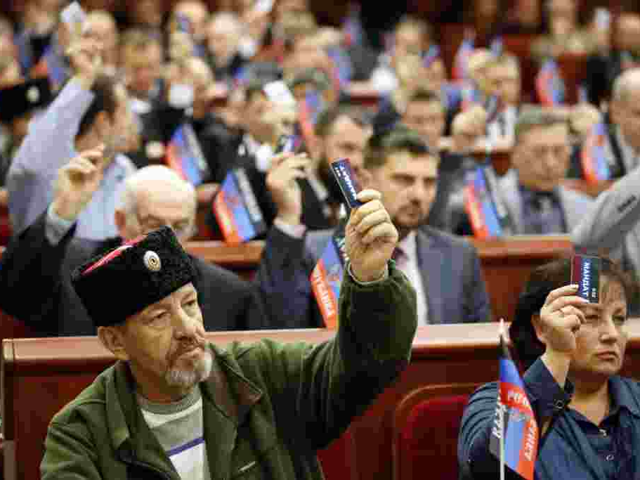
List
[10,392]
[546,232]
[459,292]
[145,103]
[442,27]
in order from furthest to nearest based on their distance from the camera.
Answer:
[442,27], [145,103], [546,232], [459,292], [10,392]

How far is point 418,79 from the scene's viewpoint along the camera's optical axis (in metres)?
17.2

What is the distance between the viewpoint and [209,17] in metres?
23.5

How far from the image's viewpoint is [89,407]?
17.5ft

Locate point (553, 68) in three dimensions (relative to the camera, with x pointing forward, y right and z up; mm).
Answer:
(19854, 1798, 1317)

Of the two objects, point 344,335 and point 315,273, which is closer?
point 344,335

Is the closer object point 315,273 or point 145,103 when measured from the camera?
point 315,273

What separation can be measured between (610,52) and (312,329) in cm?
1472

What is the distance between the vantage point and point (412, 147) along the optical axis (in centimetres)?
925

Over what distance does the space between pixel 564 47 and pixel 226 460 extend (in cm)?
1739

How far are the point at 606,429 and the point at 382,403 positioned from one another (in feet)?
2.77

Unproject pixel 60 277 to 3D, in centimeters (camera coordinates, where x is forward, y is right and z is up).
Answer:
(830, -83, -12)

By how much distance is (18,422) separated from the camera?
6.36 meters

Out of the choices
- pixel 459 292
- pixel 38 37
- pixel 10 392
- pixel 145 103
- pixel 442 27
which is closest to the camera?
pixel 10 392

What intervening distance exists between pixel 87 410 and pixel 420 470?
1561mm

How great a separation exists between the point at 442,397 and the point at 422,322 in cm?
186

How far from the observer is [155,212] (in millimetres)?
8197

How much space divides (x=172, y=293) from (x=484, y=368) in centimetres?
170

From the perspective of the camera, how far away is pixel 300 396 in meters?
5.55

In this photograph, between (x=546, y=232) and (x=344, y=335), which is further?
(x=546, y=232)

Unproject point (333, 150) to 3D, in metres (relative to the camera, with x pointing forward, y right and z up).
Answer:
(11.48, 0.06, 0.40)

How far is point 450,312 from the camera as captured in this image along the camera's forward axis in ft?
28.5

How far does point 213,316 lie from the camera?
8.25 meters
